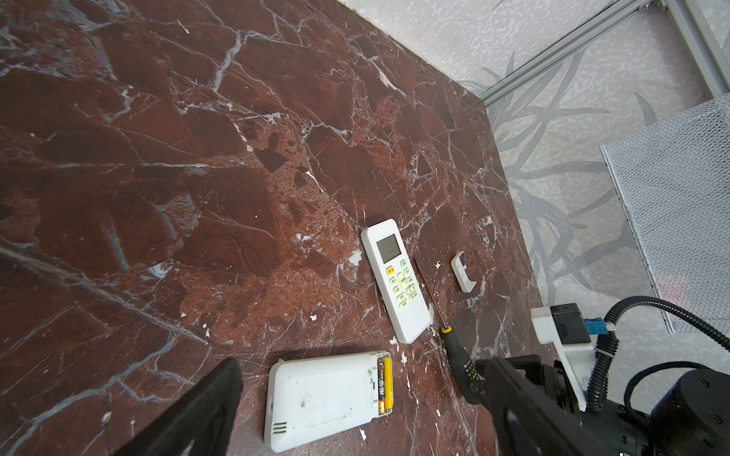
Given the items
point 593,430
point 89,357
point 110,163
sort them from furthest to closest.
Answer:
point 593,430 > point 110,163 > point 89,357

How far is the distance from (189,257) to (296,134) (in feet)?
0.513

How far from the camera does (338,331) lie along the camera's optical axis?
0.829 feet

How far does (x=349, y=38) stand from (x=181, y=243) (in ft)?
1.174

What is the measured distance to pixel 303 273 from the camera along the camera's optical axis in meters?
0.244

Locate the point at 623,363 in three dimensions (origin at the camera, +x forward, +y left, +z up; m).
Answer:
(0.566, -0.577, -0.283)

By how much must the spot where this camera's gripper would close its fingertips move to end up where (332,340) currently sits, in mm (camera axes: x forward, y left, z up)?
(152, 29, -51)

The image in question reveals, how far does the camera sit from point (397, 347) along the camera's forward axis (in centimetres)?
29.6

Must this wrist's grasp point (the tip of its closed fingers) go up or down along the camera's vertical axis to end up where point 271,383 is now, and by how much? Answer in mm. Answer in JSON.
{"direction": "down", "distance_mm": 60}

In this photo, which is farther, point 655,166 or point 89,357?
point 655,166

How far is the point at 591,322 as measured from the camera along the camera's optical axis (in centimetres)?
26.0

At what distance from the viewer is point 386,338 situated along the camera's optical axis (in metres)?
0.289

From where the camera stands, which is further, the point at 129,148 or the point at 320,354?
the point at 320,354

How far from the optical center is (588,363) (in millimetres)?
256

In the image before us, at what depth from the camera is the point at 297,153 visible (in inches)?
10.77

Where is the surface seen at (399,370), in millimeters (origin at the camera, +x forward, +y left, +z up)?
(289, -41, -151)

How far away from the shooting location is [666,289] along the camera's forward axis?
444mm

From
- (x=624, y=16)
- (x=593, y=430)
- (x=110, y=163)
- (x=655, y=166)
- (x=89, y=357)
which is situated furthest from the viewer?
(x=624, y=16)

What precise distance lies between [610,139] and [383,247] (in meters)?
0.638

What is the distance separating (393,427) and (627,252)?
2.100 feet

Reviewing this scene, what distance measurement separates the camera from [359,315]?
0.273 metres

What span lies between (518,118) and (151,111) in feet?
2.656

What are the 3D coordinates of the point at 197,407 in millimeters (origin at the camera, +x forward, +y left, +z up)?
(73, 47, -48)

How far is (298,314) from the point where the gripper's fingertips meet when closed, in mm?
151

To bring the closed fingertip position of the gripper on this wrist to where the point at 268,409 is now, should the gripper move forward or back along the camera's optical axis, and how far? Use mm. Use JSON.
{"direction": "forward", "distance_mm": 97}

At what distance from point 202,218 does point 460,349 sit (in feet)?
1.092
